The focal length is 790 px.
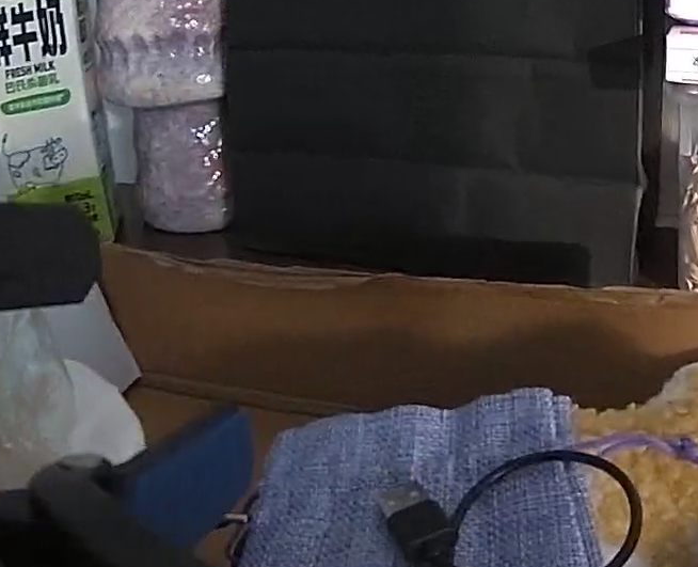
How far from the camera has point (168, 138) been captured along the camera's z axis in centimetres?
53.1

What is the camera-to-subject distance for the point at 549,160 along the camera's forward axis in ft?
1.334

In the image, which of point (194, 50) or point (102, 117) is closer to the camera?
point (194, 50)

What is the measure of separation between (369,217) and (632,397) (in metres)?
0.230

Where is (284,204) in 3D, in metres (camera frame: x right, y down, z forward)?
(-0.041, -0.049, 0.501)

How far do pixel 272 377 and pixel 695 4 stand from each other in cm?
25.0

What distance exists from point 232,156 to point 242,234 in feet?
0.173

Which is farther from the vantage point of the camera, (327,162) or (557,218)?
(327,162)

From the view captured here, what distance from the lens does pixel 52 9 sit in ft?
1.566

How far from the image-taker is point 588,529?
0.177 metres

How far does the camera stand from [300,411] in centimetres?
33.9

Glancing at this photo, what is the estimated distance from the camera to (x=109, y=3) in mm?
486

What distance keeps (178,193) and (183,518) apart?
0.457 m

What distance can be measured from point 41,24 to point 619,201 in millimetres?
380

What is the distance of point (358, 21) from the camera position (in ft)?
1.418

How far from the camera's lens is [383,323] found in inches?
12.06

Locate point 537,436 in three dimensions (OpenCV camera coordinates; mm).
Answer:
(49, 41, 203)

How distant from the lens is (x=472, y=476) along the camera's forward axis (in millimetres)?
199

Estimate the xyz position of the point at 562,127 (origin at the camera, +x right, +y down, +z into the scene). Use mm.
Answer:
(110, -81, 395)

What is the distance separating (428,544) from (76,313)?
0.216 m

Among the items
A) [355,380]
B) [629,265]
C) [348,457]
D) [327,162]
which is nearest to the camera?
[348,457]

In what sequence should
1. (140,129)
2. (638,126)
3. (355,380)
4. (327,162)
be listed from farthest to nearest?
(140,129) > (327,162) > (638,126) > (355,380)

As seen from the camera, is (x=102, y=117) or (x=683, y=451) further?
(x=102, y=117)
